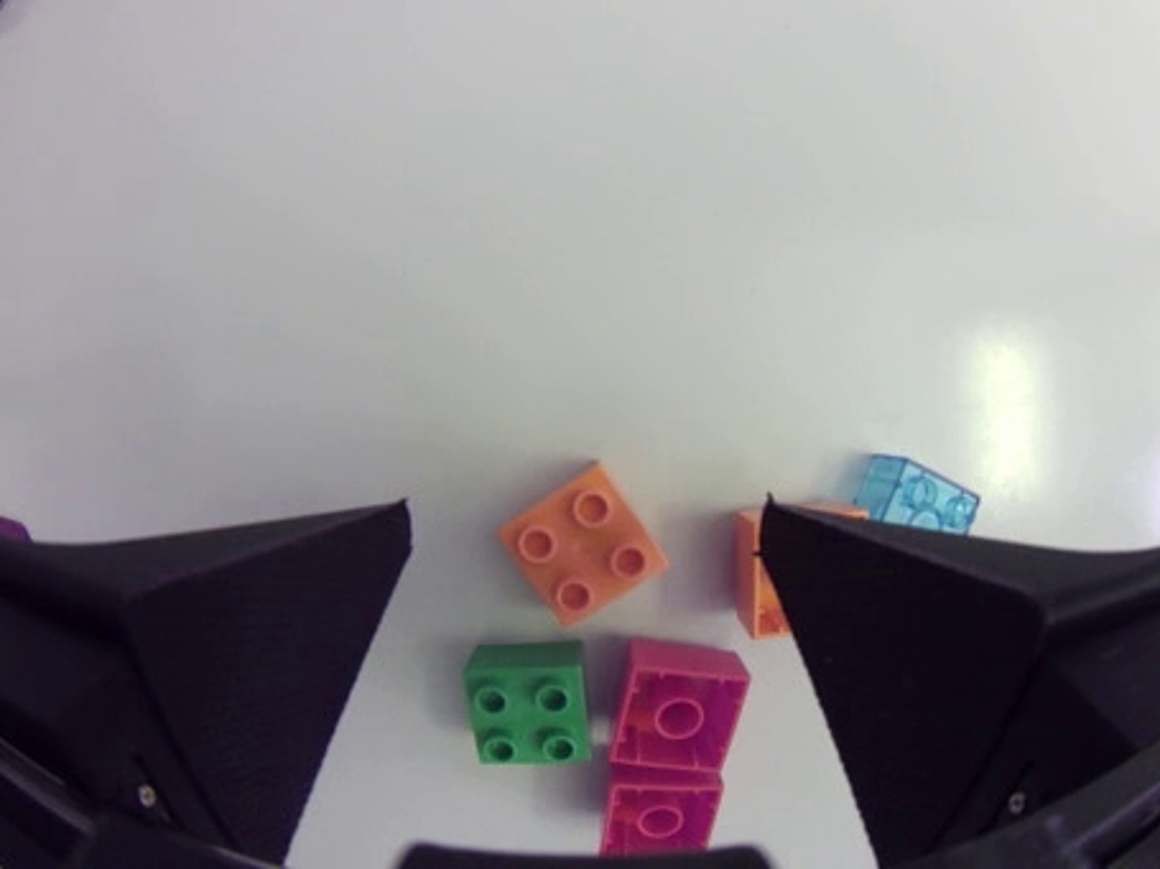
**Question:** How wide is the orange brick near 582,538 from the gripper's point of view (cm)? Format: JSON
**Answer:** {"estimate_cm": 3.2}

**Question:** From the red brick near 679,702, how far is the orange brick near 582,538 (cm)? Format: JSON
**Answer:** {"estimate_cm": 5.3}

